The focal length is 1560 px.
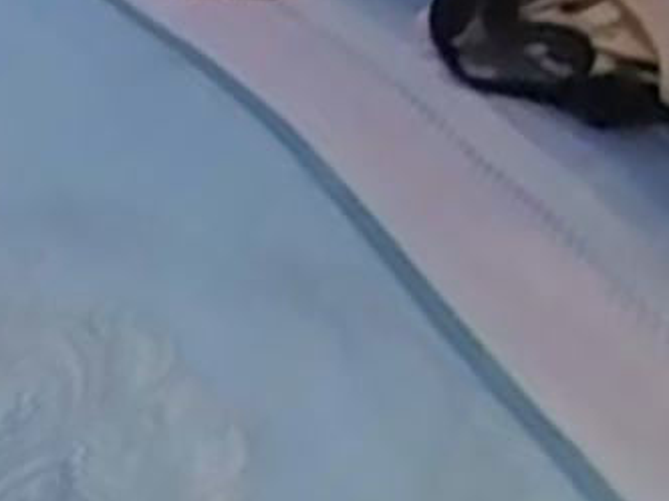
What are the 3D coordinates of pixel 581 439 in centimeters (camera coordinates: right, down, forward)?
(9.5, 7.3, 62.7)

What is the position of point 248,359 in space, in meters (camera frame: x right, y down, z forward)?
(-0.036, 0.045, 0.656)

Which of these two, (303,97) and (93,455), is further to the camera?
(303,97)

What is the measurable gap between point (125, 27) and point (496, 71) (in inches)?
9.06

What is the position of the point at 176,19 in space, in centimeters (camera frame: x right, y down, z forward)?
(-9.4, -13.8, 92.1)

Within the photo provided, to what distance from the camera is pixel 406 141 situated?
796 millimetres

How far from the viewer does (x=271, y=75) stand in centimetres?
86.0

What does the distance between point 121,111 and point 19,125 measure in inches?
2.17

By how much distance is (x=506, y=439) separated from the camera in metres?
0.626

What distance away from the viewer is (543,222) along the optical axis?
28.89 inches

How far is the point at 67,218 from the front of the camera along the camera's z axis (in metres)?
0.744

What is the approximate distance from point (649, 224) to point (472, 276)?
0.082 meters

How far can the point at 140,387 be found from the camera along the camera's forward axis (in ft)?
2.147

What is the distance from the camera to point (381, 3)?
0.907 meters

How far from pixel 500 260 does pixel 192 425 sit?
7.00 inches

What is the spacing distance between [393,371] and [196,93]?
256 mm

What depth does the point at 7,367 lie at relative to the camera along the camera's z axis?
661mm

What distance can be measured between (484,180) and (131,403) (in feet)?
0.724

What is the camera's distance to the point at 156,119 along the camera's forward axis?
81.2 cm
